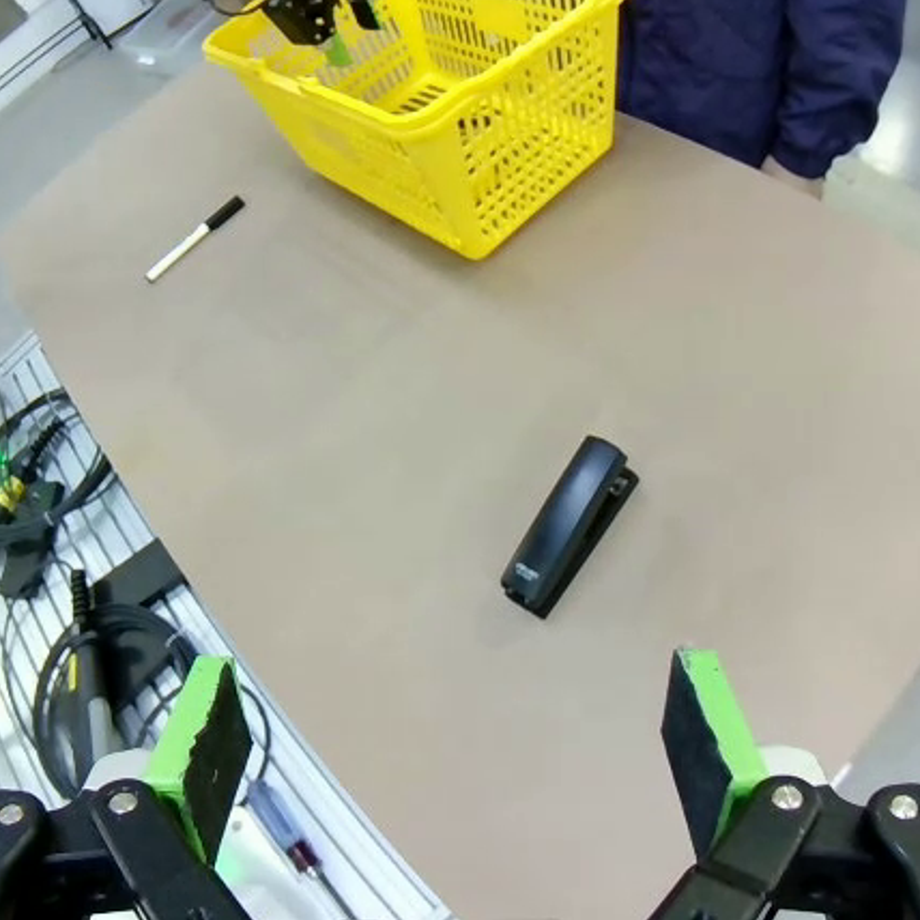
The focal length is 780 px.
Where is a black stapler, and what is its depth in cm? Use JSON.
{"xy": [598, 482], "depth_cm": 48.3}
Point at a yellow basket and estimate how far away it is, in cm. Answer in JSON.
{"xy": [469, 108], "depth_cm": 51.9}
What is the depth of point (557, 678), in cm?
47.7
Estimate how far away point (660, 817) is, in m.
0.412
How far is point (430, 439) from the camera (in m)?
0.598
